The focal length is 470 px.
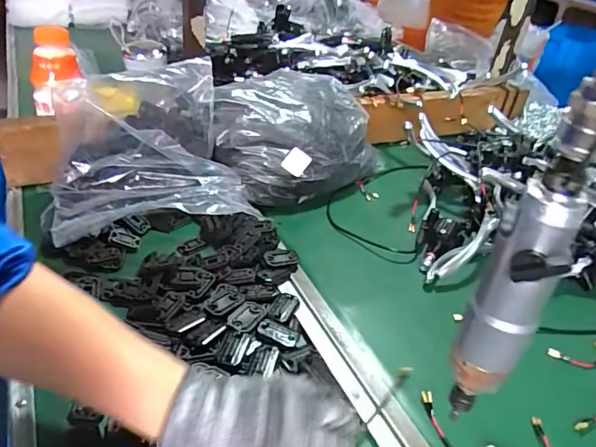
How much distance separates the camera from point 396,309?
59.1 cm

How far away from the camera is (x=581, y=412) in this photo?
444mm

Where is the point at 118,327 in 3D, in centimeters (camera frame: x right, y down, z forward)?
(-13.1, 7.6, 34.6)

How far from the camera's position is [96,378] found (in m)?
0.328

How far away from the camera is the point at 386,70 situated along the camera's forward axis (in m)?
0.931

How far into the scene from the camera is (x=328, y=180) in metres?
0.690

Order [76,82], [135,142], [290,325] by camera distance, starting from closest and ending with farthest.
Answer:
1. [290,325]
2. [76,82]
3. [135,142]

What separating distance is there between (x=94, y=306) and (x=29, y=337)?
4.5 cm

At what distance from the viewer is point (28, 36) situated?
128.1 cm

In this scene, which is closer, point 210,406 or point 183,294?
point 210,406

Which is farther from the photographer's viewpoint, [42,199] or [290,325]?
[42,199]

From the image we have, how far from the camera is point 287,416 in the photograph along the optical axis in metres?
0.315

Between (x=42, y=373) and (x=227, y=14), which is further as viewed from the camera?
(x=227, y=14)

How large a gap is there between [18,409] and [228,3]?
111.9 centimetres

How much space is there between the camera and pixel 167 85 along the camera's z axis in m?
0.600

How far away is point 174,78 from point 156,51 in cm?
7.9

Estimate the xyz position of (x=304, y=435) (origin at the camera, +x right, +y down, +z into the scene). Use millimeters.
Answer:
(4, 140, 312)

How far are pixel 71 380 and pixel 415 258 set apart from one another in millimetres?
419

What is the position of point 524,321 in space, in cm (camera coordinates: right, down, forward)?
(13.2, 5.7, 27.3)

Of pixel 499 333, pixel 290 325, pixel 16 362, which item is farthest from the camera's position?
pixel 290 325

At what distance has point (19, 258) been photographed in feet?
1.070

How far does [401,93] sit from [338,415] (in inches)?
26.26

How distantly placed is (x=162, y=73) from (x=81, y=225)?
0.229 m
